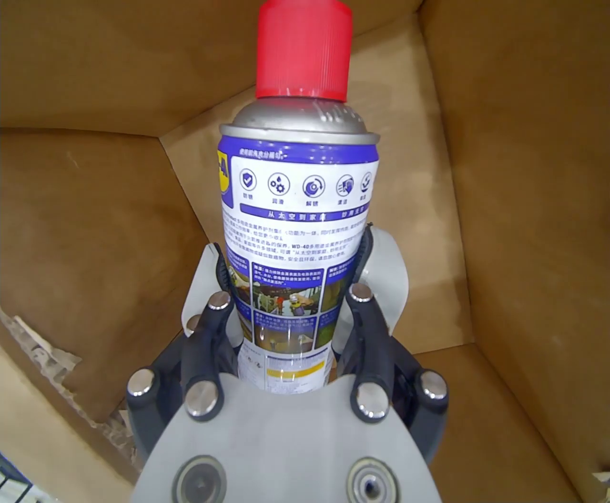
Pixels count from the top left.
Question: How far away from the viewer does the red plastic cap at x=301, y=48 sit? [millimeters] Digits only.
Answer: 64

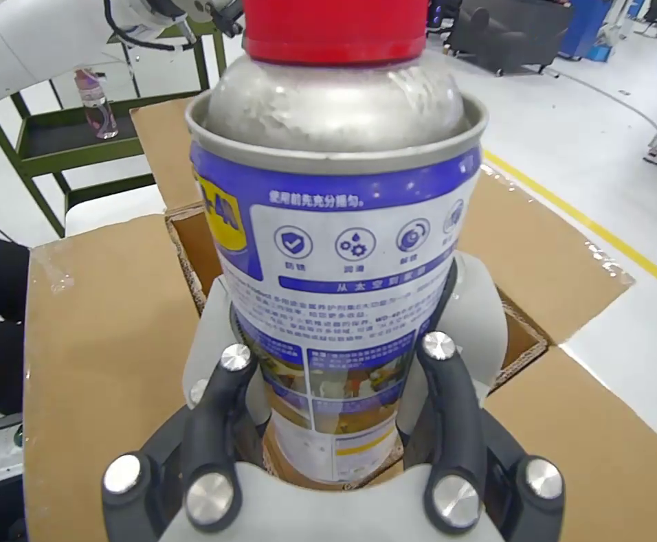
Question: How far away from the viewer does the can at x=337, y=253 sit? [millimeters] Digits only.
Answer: 65

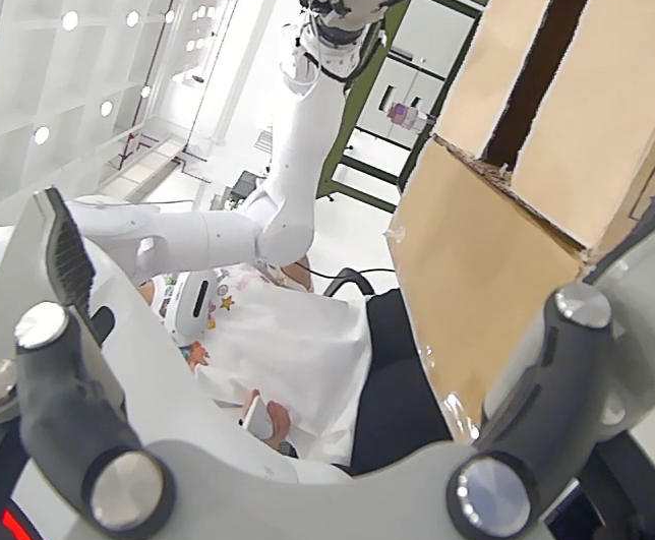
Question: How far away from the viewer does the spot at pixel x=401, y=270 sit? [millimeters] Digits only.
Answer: 438

